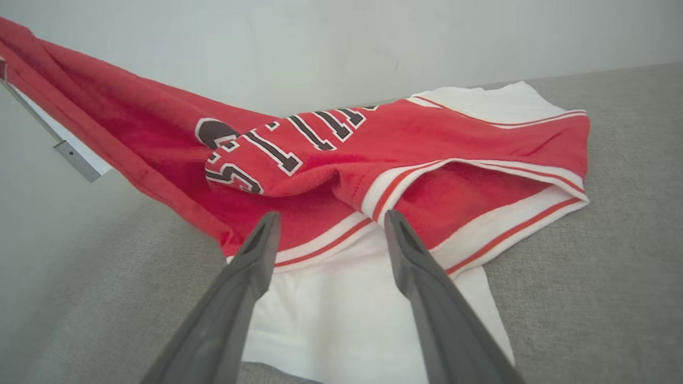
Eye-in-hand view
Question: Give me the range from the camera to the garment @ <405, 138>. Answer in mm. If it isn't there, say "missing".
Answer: Roughly 205 mm.

